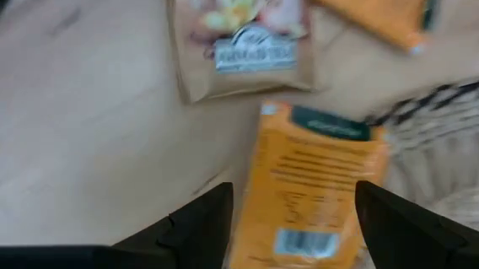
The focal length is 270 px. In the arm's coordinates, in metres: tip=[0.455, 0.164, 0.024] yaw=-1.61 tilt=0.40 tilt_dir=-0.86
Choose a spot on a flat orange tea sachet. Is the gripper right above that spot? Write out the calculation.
Flat orange tea sachet: pixel (311, 191)
Going straight down, the gripper lands at: (290, 191)
Offset right in the picture ≈ 0.010 m
Offset up in the picture ≈ -0.002 m
Picture right, in the arm's axes = (cos(yaw), sin(yaw)) = (cos(-1.61), sin(-1.61)) = (-0.039, -0.999)
Picture up, in the arm's axes = (-sin(yaw), cos(yaw)) = (0.999, -0.039)
Move = offset right · picture right + offset up · picture up = 0.010 · (-0.039, -0.999) + (-0.002) · (0.999, -0.039) = (-0.002, -0.010) m
New position = tip + move = (0.455, 0.164) + (-0.002, -0.010) = (0.453, 0.154) m
Length of the move = √((-0.002)² + (-0.010)²) = 0.010 m
Lined up (within 0.02 m)? 0.010 < 0.02, so yes
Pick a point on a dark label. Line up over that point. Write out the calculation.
Dark label: pixel (240, 39)
Going straight down, the gripper lands at: (290, 191)
Offset right in the picture ≈ -0.019 m
Offset up in the picture ≈ 0.062 m
Picture right, in the arm's axes = (cos(yaw), sin(yaw)) = (cos(-1.61), sin(-1.61)) = (-0.039, -0.999)
Picture up, in the arm's axes = (-sin(yaw), cos(yaw)) = (0.999, -0.039)
Move = offset right · picture right + offset up · picture up = -0.019 · (-0.039, -0.999) + 0.062 · (0.999, -0.039) = (0.063, 0.017) m
New position = tip + move = (0.455, 0.164) + (0.063, 0.017) = (0.518, 0.181) m
Length of the move = √(0.063² + 0.017²) = 0.065 m
Lined up before the move (within 0.02 m)? 0.065 ≥ 0.02, so no
